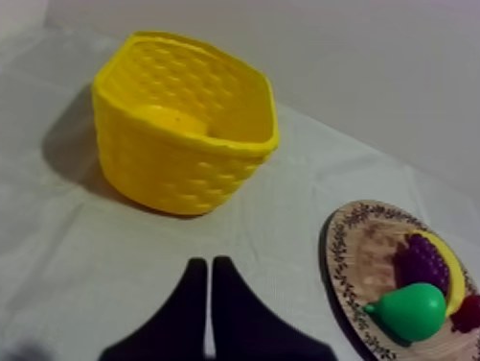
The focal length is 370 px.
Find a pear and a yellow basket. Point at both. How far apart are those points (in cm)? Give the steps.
Pear: pixel (407, 308), depth ≈ 33.5 cm
Yellow basket: pixel (209, 155), depth ≈ 32.3 cm
Difference across the image ≈ 26.5 cm
Depth difference = 33.5 - 32.3 = 1.2 cm
Distance = √(difference across the image² + depth difference²) = √(26.5² + 1.2²) = 26.5 cm
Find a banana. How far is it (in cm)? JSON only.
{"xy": [457, 278], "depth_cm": 42.0}
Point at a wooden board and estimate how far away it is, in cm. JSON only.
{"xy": [367, 226], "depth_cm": 47.8}
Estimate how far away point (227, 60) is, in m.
0.488
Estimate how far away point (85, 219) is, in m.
0.358
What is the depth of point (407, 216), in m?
0.525
